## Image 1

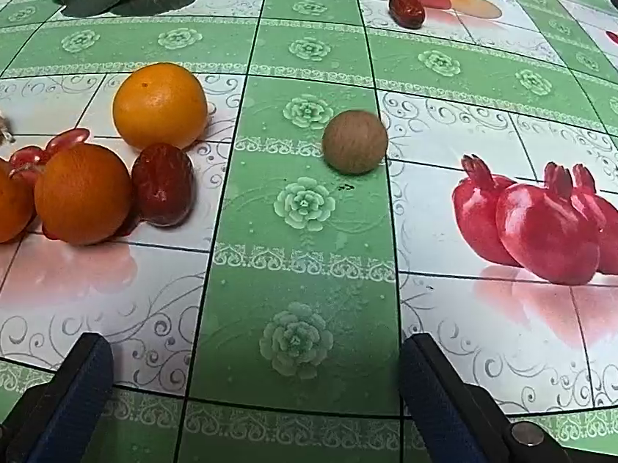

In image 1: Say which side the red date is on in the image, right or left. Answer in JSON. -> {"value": "left"}
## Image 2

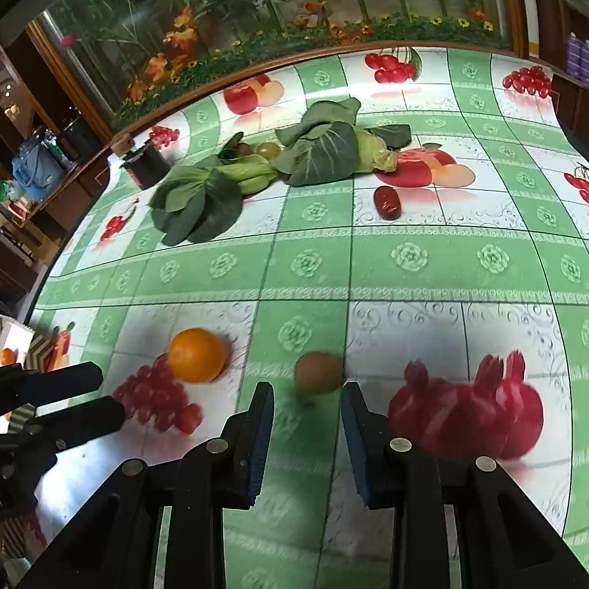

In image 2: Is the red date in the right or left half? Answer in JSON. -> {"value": "right"}
